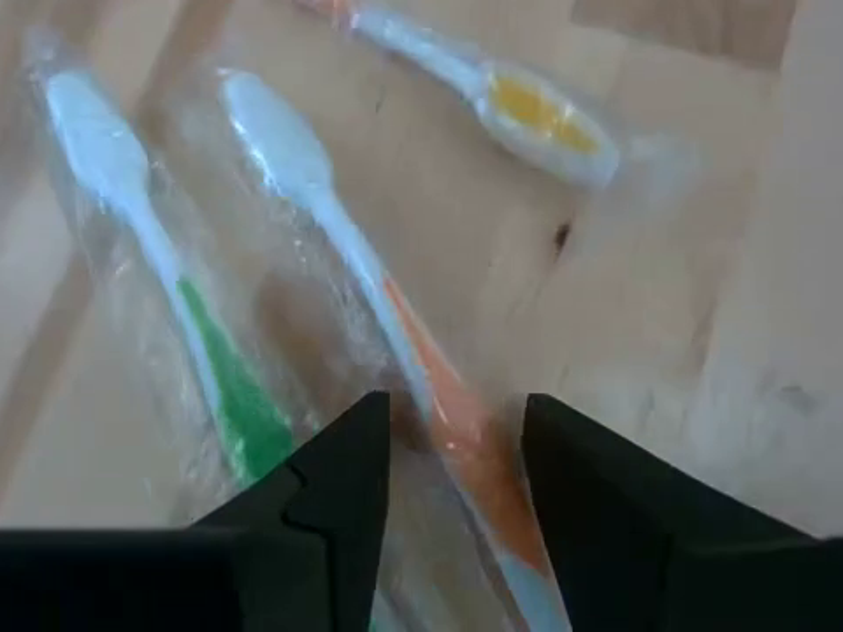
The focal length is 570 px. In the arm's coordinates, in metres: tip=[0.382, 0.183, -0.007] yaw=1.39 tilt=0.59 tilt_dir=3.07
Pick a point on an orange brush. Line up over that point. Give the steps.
Orange brush: at (422, 380)
Where the gripper would land: (456, 415)
Offset right in the picture ~ -0.007 m
Offset up in the picture ~ 0.007 m
Picture right, in the arm's axes = (cos(yaw), sin(yaw)) = (cos(1.39), sin(1.39)) = (0.180, 0.984)
Picture up, in the arm's axes = (-sin(yaw), cos(yaw)) = (-0.984, 0.180)
Move = offset right * picture right + offset up * picture up = -0.007 * (0.180, 0.984) + 0.007 * (-0.984, 0.180) = (-0.008, -0.006) m
New position = tip + move = (0.382, 0.183) + (-0.008, -0.006) = (0.374, 0.177) m
Distance to move = sqrt((-0.008)**2 + (-0.006)**2) = 0.010 m
Lined up already (within 0.02 m)? 0.010 < 0.02, so yes
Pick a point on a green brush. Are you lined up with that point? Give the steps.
Green brush: at (202, 359)
Where the gripper would land: (456, 415)
Offset right in the picture ~ -0.052 m
Offset up in the picture ~ 0.012 m
Picture right, in the arm's axes = (cos(yaw), sin(yaw)) = (cos(1.39), sin(1.39)) = (0.180, 0.984)
Picture up, in the arm's axes = (-sin(yaw), cos(yaw)) = (-0.984, 0.180)
Move = offset right * picture right + offset up * picture up = -0.052 * (0.180, 0.984) + 0.012 * (-0.984, 0.180) = (-0.021, -0.049) m
New position = tip + move = (0.382, 0.183) + (-0.021, -0.049) = (0.361, 0.134) m
Distance to move = sqrt((-0.021)**2 + (-0.049)**2) = 0.053 m
Lined up (within 0.02 m)? 0.053 >= 0.02, so no
